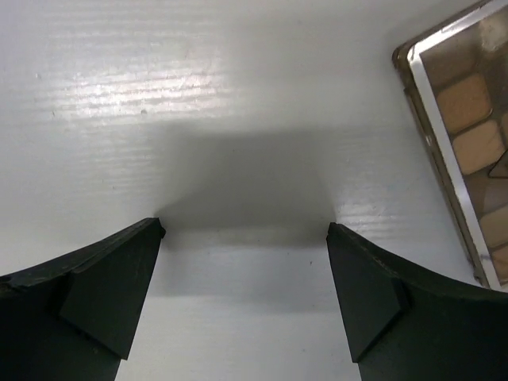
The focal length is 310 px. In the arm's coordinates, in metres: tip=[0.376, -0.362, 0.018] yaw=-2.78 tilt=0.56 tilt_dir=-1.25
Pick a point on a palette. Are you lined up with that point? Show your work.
Palette: at (452, 67)
Going straight down, the gripper lands at: (241, 225)
Offset right in the picture ≈ 0.084 m
Offset up in the picture ≈ 0.072 m
Picture right, in the arm's axes = (cos(yaw), sin(yaw)) = (cos(-2.78), sin(-2.78)) = (-0.935, -0.354)
Picture up, in the arm's axes = (-sin(yaw), cos(yaw)) = (0.354, -0.935)
Move = offset right * picture right + offset up * picture up = 0.084 * (-0.935, -0.354) + 0.072 * (0.354, -0.935) = (-0.053, -0.097) m
Goal = tip + move = (0.376, -0.362) + (-0.053, -0.097) = (0.323, -0.459) m
Length of the move = sqrt((-0.053)^2 + (-0.097)^2) = 0.111 m
Lined up (within 0.02 m)? 0.111 >= 0.02, so no
